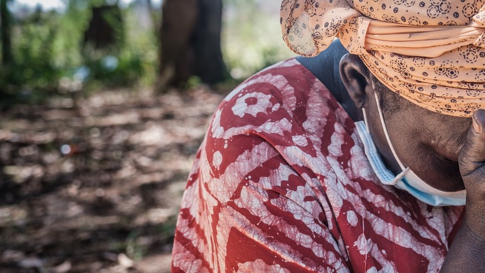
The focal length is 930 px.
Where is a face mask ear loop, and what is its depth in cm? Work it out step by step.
Location: (387, 138)
Opposite edges: (373, 93), (403, 174)
Apparent span = sqrt((403 - 373)^2 + (174 - 93)^2) = 86 px
Real span: about 7.4 cm
Distance = focal length * real span / apparent span = 930 * 7.4 / 86 = 80.0 cm
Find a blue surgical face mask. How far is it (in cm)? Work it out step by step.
Location: (406, 172)
Opposite edges: (355, 124), (462, 204)
Apparent span = sqrt((462 - 355)^2 + (204 - 124)^2) = 134 px
Real span: about 11.6 cm
Distance = focal length * real span / apparent span = 930 * 11.6 / 134 = 80.5 cm
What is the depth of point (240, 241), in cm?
74.8
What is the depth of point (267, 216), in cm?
74.9
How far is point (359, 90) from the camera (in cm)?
80.3
